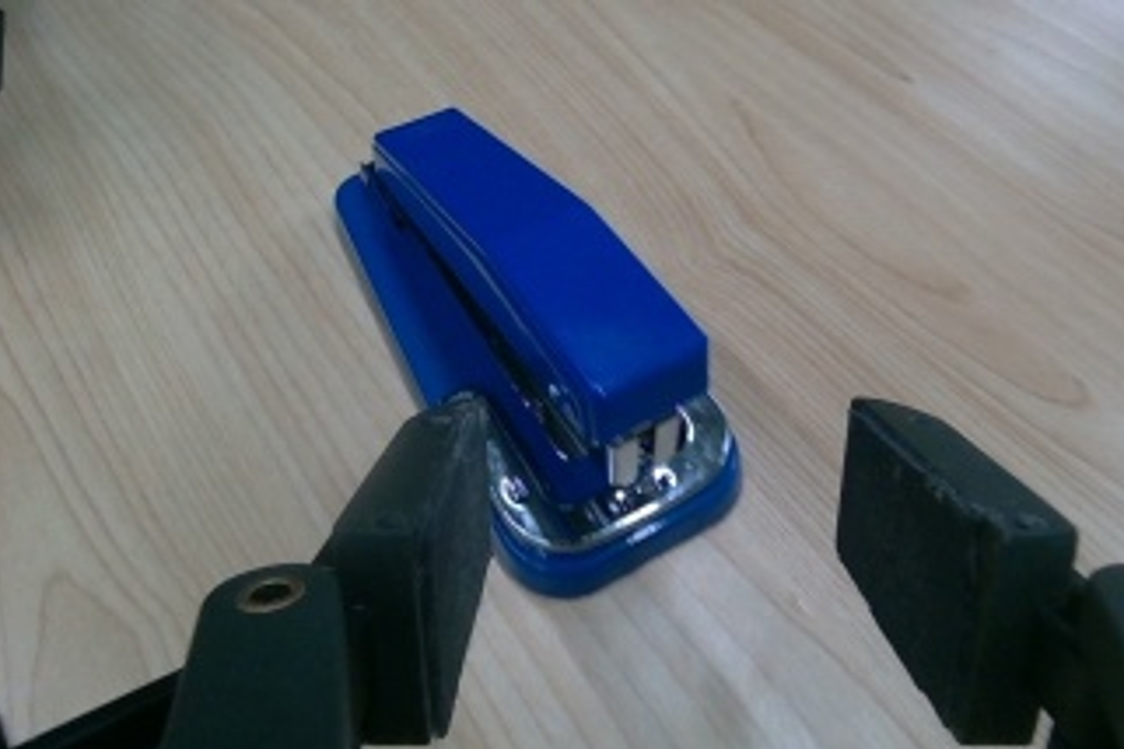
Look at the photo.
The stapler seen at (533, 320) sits 5.0 inches from the camera.
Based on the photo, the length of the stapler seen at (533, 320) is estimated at 4.5 inches.
